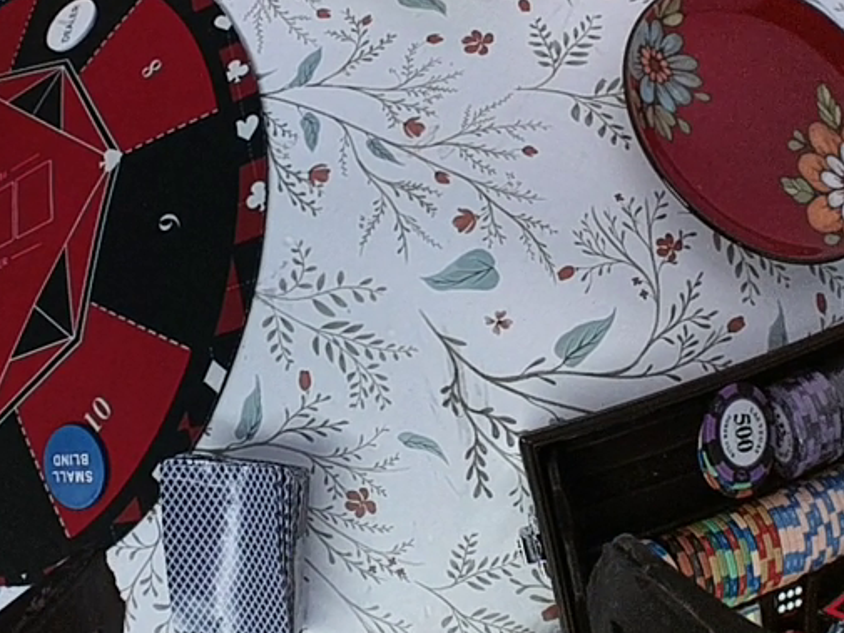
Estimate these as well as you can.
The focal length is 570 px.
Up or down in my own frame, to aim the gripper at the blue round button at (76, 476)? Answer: down
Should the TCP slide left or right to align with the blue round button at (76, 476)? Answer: left
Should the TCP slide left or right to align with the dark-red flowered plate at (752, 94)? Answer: right
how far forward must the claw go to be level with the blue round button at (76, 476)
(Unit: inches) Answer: ~5.9 inches
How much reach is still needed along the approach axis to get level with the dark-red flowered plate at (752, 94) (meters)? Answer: ~0.180 meters
